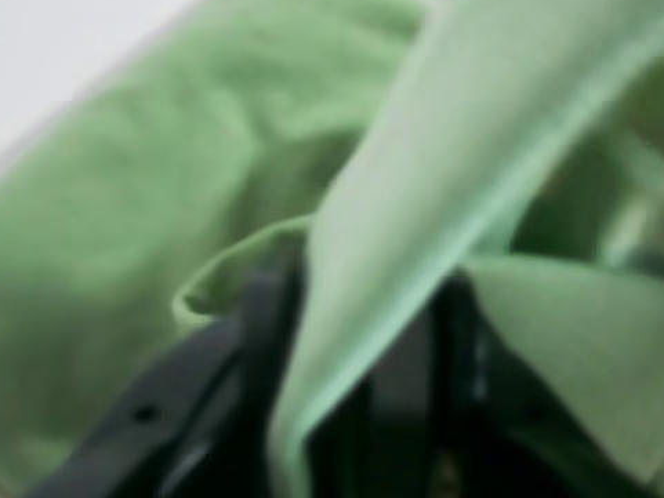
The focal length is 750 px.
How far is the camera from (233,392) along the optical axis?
0.088 meters

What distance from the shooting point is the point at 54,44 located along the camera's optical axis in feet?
0.633

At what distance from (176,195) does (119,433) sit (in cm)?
10.0

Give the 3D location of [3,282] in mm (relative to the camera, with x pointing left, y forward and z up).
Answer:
(70, 162, -7)

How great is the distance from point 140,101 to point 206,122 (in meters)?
0.018

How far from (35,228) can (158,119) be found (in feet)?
0.127

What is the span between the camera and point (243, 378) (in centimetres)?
9.0

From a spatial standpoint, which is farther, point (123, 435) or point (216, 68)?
point (216, 68)

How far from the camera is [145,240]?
0.169 meters

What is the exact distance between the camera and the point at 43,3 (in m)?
0.195

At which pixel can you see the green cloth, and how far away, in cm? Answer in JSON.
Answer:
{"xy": [115, 249], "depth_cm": 16.7}

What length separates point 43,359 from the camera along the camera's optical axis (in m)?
0.156

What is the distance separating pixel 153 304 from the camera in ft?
0.545

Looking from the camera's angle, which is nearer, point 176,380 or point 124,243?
point 176,380

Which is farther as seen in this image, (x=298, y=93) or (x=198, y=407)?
(x=298, y=93)

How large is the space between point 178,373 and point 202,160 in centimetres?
9.4

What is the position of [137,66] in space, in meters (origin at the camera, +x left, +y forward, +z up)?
(0.048, 0.194, 0.044)

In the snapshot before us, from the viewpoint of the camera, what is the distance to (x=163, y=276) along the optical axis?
0.168 meters
